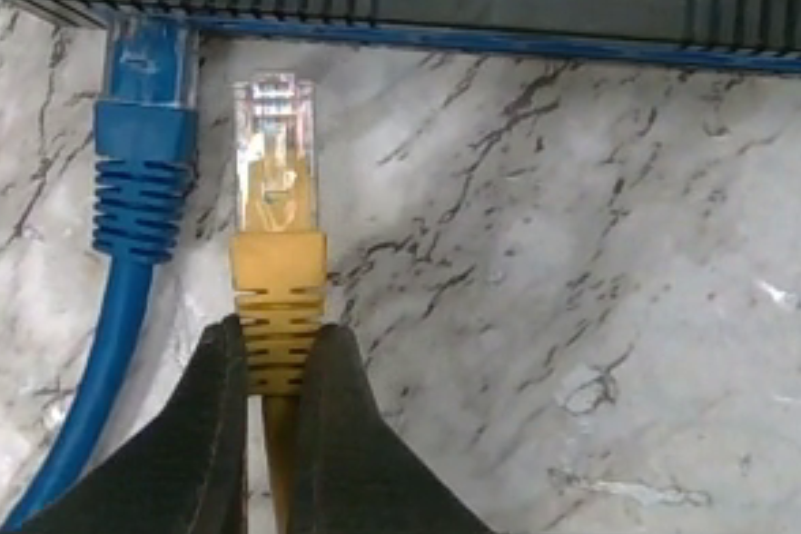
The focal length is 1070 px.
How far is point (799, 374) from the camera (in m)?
0.16
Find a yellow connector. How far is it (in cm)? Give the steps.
Location: (276, 246)
Opposite edges: (238, 303), (322, 303)
Span in the image = 322 − 238 = 84 px
Real span ≈ 1.1 cm
Distance from the camera = focal length × real span ÷ span in the image = 1070 × 1.1 ÷ 84 = 14.0 cm
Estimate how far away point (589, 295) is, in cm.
16.0
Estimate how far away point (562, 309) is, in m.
0.16
